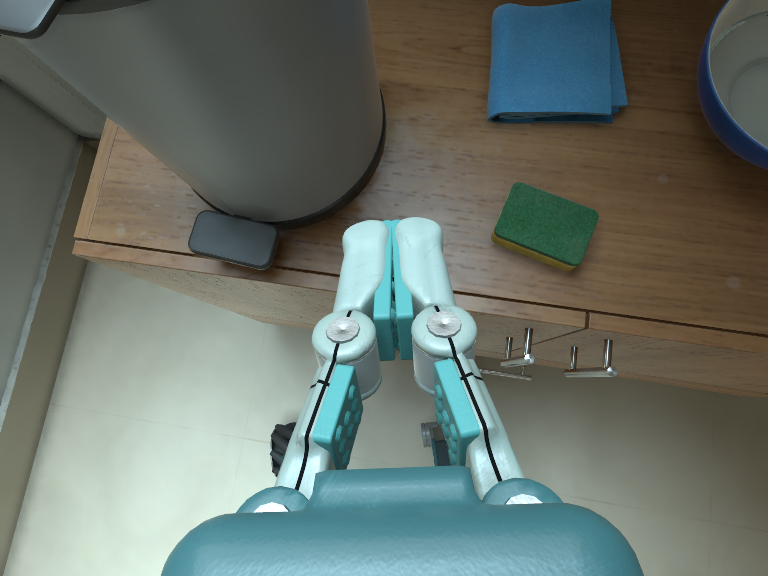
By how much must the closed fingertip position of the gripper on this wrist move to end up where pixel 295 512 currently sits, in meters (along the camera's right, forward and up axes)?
(-0.014, -0.059, -0.033)

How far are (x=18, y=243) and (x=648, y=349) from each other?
1.389m

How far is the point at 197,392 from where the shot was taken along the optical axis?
133.7 cm

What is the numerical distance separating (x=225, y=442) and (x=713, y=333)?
117.4 centimetres

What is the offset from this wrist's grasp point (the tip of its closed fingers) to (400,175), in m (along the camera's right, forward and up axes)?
(0.017, 0.441, 0.126)

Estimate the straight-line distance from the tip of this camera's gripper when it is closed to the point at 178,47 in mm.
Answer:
218

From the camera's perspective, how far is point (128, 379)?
135.7 cm

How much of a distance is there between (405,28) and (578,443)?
107.8 centimetres

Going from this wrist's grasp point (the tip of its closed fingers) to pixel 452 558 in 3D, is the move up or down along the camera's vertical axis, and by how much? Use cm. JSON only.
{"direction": "down", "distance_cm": 3.4}

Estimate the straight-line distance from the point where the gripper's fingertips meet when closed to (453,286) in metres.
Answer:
0.419

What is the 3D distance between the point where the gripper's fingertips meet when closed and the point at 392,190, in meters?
0.451

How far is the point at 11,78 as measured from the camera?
1083mm

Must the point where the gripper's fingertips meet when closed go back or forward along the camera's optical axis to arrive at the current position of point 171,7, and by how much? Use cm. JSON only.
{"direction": "forward", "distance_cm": 11.5}

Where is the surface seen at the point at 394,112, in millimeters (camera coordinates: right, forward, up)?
(13, 576, 210)

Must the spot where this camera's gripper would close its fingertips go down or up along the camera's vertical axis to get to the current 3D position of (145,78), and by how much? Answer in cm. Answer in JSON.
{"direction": "up", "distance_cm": 11.6}

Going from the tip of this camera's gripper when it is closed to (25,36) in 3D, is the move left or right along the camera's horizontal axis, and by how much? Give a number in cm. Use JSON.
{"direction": "left", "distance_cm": 15.7}

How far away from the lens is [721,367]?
2.187ft

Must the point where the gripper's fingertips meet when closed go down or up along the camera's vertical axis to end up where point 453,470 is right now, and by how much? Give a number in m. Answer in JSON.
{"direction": "down", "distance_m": 0.029}

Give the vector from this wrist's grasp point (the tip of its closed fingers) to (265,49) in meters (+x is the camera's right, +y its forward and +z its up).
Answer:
(-0.073, 0.168, 0.138)

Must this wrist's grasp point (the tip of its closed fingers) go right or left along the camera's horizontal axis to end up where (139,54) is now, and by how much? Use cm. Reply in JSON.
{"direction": "left", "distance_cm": 13.4}
